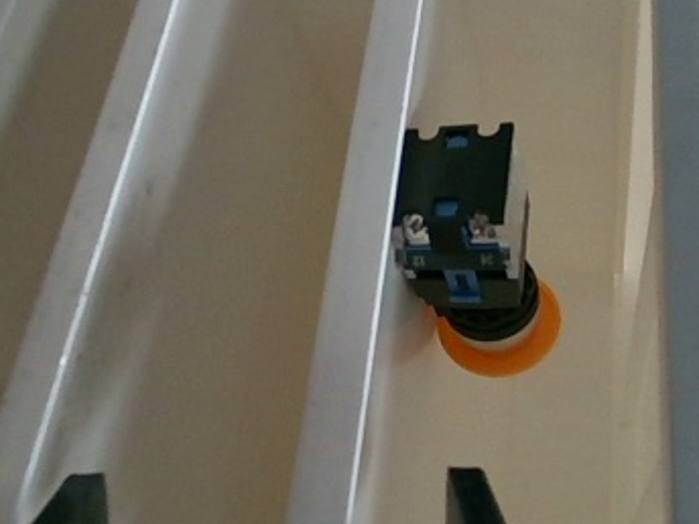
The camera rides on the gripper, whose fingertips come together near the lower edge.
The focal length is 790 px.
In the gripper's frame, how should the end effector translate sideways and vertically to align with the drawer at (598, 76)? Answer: Right by 9.5 cm and up by 9.5 cm
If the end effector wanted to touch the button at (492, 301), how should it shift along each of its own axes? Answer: Right by 5.1 cm, up by 3.6 cm and forward by 3.3 cm
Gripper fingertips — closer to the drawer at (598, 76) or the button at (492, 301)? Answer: The button
